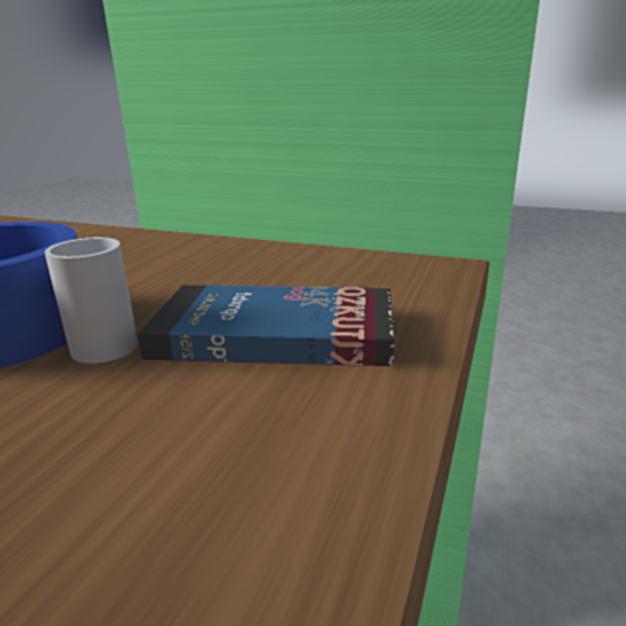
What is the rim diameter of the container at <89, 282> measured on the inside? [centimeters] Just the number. 3
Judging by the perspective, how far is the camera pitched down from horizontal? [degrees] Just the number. 24
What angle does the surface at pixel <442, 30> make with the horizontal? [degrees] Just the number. 90
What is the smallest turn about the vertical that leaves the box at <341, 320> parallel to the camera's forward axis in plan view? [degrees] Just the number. 83
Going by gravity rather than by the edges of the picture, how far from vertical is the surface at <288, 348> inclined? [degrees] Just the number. 0
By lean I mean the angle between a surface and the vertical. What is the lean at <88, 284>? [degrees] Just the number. 0
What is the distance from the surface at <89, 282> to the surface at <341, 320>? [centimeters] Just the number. 12
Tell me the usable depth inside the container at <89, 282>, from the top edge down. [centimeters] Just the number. 5
